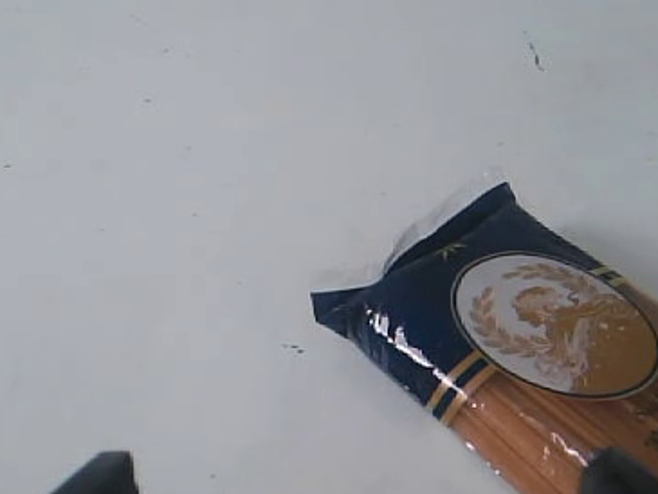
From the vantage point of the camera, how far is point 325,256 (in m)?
0.36

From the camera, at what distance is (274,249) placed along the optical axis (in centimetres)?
37.2

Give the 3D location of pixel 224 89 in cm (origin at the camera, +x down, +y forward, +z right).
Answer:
(-8.5, 48.4, -5.6)

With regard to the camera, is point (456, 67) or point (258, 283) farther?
point (456, 67)

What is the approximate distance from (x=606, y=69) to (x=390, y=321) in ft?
0.71

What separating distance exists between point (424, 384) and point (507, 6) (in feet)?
0.98

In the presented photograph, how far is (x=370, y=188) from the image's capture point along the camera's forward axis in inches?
15.58

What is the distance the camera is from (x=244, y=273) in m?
0.36

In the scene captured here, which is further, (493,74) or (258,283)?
(493,74)

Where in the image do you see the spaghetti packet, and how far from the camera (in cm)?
[621,408], 25.2 cm

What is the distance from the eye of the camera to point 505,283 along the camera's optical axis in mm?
297

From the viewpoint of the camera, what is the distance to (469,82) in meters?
0.45

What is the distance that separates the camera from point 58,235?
15.79 inches

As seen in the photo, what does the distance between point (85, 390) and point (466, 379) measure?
14.1 centimetres

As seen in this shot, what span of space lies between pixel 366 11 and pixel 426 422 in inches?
12.31

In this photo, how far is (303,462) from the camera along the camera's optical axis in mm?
287

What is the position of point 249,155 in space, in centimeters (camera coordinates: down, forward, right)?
(-4.4, 43.0, -3.8)

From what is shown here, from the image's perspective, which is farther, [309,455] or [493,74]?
[493,74]
